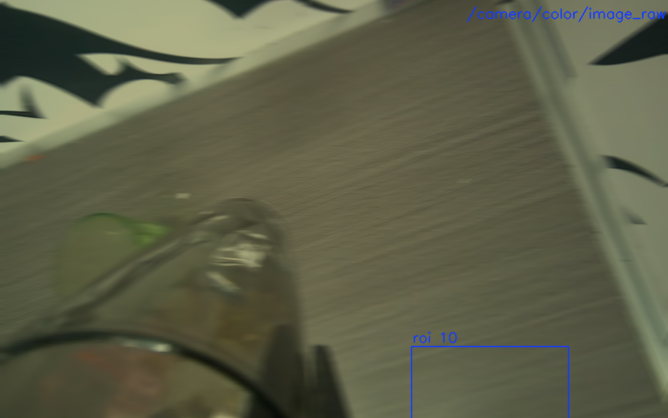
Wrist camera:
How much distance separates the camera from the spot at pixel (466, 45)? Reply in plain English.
Its depth is about 333mm.
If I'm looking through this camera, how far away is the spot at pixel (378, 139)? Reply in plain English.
Looks like 330mm.
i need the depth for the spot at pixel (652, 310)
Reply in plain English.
Roughly 326mm from the viewpoint.
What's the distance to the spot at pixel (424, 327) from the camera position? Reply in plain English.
306mm or so.
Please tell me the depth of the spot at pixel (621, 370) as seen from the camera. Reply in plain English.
Estimated at 290mm.
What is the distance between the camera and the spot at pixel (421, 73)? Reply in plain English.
Roughly 334mm from the viewpoint.
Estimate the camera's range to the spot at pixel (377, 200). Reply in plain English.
The depth is 322mm.
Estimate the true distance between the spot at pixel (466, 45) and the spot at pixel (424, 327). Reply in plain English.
Straight line: 294mm.
